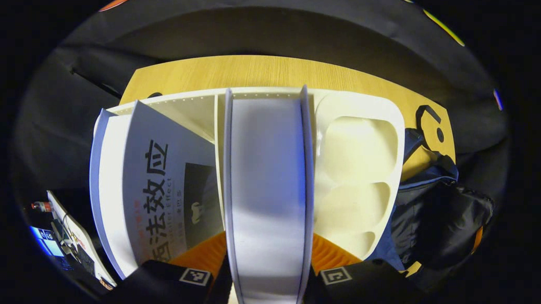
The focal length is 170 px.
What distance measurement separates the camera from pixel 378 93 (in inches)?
12.27

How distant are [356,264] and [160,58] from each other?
1.771ft

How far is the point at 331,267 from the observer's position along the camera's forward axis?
6.8 centimetres

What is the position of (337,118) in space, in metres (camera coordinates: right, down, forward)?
(0.053, -0.030, 0.121)

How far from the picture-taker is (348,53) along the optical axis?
26.4cm

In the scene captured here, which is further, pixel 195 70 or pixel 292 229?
pixel 195 70

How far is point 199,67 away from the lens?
312mm

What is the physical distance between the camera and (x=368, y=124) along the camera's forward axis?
124mm

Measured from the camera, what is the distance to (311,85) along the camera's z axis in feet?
1.010

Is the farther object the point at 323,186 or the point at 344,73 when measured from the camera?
the point at 344,73

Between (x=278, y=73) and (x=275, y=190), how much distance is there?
0.312 metres

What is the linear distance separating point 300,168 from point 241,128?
0.040 meters

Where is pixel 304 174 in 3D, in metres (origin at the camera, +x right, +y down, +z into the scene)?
(0.018, 0.013, 0.084)

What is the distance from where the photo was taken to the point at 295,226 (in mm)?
78

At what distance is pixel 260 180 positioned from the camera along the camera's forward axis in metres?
0.083

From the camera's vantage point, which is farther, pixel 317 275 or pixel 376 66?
pixel 376 66

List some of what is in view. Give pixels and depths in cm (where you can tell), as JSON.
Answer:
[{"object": "bookshelf", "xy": [357, 149], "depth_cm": 12.5}, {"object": "leaning book", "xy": [161, 190]}, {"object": "upright book", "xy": [268, 201], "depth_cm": 8.1}]

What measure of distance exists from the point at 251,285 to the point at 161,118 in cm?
13.4
